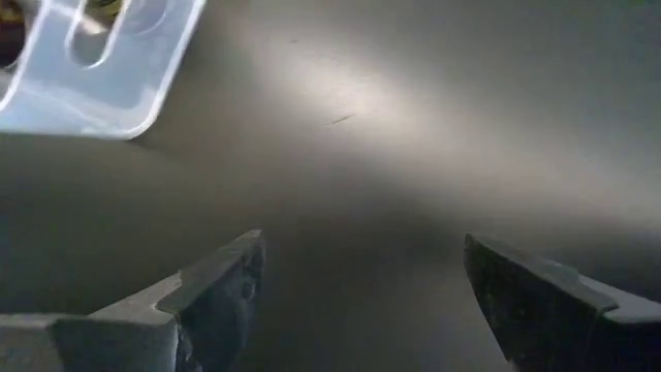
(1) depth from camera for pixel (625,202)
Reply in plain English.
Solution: Close to 0.169 metres.
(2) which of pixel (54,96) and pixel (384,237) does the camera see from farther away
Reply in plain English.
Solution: Probably pixel (384,237).
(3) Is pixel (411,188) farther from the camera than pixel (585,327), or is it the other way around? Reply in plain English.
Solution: Pixel (411,188).
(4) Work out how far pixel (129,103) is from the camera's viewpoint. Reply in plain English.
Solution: 0.180 metres from the camera.
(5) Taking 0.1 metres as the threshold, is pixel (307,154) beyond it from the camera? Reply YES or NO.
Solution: YES
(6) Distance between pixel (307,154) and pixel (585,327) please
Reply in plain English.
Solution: My estimate is 0.151 metres.
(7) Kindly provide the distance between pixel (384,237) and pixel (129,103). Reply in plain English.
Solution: The distance is about 0.157 metres.
